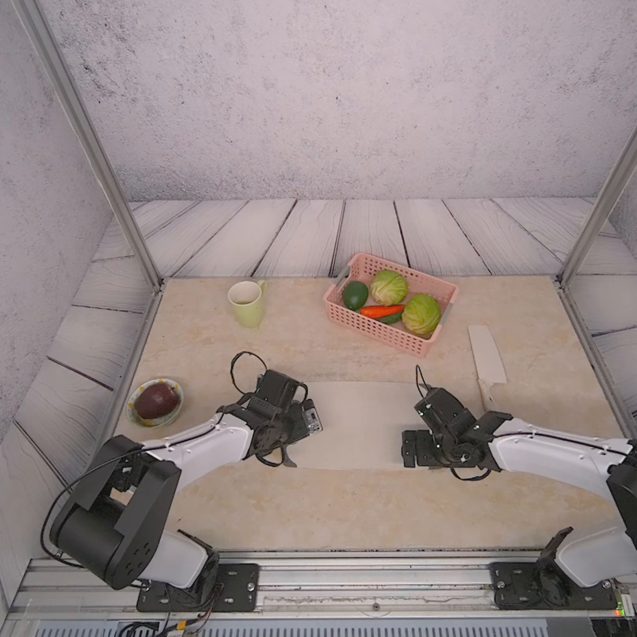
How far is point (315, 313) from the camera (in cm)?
115.7
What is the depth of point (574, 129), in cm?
94.8
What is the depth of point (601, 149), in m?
0.983
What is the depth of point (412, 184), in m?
1.044
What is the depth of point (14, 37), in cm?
74.6
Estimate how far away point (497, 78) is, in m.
0.872
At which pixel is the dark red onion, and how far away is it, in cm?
(143, 401), 91.8 cm
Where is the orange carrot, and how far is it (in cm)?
(372, 312), 111.6 cm
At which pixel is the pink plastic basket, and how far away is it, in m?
(360, 267), 1.216 m
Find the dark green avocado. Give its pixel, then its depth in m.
(354, 296), 1.149 m
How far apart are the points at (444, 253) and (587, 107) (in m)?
0.462
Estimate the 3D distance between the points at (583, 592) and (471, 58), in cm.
92.6
